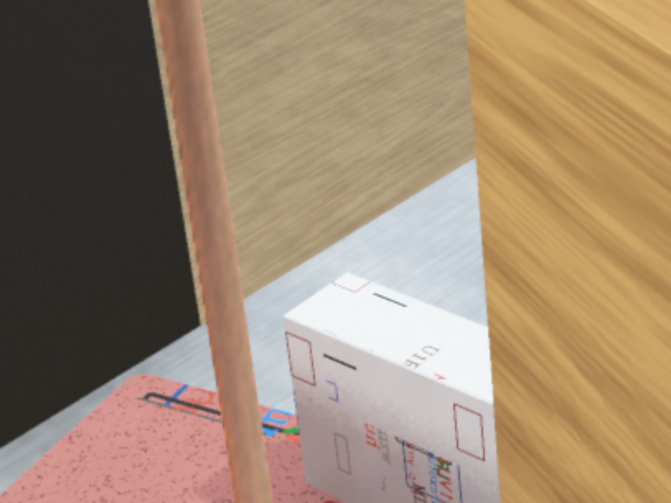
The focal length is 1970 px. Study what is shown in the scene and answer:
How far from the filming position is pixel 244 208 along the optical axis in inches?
107.96

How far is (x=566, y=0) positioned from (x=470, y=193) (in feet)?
2.683

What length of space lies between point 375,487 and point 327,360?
0.062 meters

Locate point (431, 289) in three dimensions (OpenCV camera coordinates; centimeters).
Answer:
(4.9, 2.0, 101.3)

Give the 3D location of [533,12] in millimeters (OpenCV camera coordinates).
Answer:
(29, -35, 286)

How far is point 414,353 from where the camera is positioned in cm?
80.2

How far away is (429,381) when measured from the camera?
2.590ft

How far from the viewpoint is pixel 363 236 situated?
3.494 feet

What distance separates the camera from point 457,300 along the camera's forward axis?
1002mm

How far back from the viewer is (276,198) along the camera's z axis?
2.757 m

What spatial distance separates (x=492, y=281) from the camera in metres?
0.331

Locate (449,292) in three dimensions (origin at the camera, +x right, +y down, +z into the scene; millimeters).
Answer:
(58, 21, 1009)

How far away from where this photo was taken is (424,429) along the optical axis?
0.806m

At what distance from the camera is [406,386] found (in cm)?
80.1
